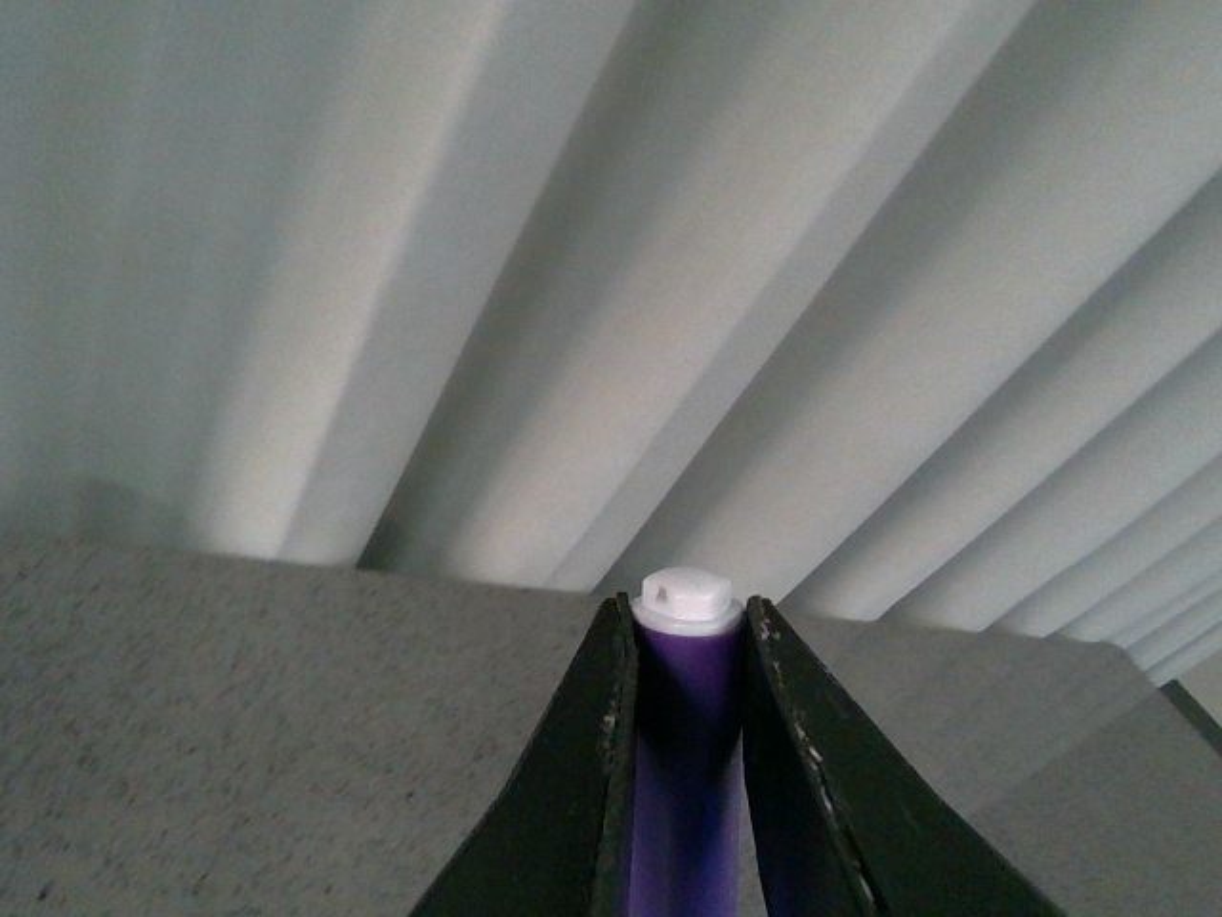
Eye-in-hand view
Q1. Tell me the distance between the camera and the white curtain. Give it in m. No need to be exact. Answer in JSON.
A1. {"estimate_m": 0.42}

